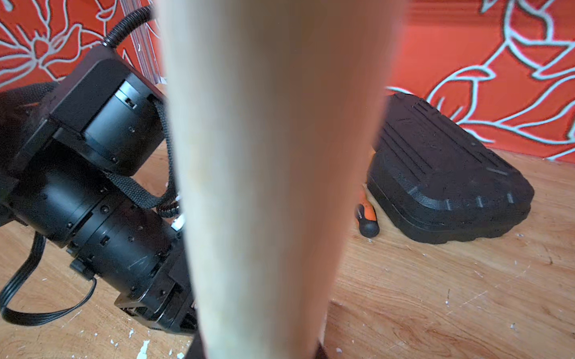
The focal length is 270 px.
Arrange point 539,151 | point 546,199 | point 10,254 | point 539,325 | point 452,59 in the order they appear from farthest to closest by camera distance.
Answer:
point 539,151 → point 452,59 → point 546,199 → point 10,254 → point 539,325

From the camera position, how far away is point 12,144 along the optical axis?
14.3 centimetres

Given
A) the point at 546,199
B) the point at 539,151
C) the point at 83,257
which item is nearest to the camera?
the point at 83,257

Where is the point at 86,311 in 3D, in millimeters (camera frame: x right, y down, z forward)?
(-218, 133, 275)

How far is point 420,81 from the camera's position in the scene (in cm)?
49.6

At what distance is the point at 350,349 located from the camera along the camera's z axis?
0.26 m

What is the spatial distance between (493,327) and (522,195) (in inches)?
5.09

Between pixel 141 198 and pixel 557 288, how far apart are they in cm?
40.7

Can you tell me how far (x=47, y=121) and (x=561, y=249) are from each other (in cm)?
50.4

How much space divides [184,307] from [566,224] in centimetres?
44.9

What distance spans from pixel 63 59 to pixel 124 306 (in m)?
0.61

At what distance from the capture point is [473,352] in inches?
10.51

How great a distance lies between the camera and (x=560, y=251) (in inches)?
13.59

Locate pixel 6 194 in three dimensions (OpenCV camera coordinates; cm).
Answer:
(-16.2, 0.9, 13.7)

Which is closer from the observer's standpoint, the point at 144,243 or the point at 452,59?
the point at 144,243

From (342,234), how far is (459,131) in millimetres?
405

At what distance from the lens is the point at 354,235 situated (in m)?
0.36

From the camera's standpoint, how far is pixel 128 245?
177mm

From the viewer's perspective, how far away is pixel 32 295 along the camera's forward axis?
0.28 meters

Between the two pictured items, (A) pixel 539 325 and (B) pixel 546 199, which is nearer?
(A) pixel 539 325

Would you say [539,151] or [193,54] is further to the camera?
[539,151]

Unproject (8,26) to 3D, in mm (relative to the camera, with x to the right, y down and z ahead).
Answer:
(-526, -268, 432)

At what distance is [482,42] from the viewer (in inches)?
17.07
